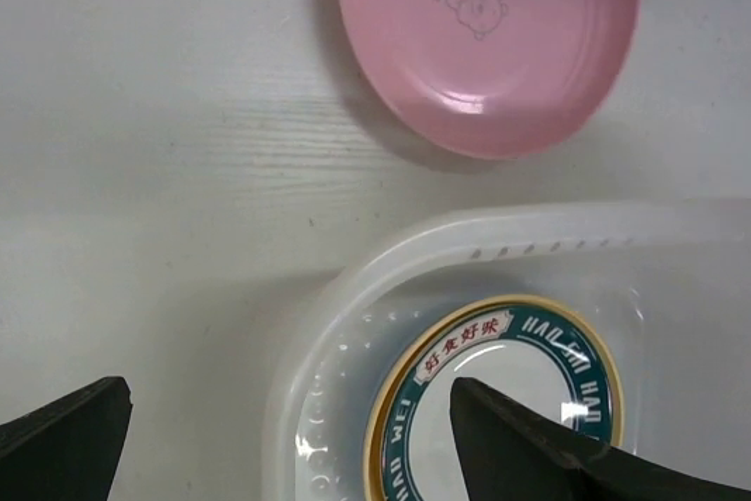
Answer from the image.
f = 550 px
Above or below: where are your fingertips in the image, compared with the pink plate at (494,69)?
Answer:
Below
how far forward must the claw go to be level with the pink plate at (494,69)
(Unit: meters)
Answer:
0.268 m
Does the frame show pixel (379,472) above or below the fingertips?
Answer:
Below
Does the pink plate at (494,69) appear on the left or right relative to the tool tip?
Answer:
Right
